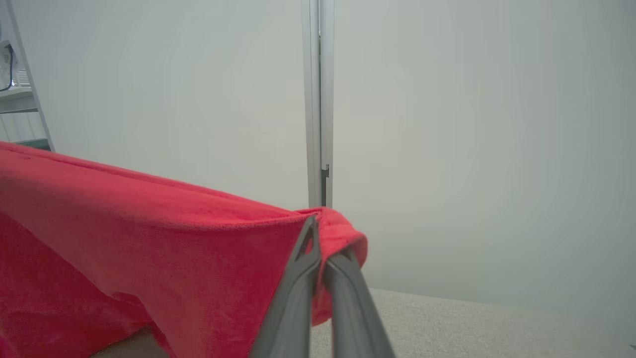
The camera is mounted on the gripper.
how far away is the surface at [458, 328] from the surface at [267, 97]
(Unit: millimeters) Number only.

625

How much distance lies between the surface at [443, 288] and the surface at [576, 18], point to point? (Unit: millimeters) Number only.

662

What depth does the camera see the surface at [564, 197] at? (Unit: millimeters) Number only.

532

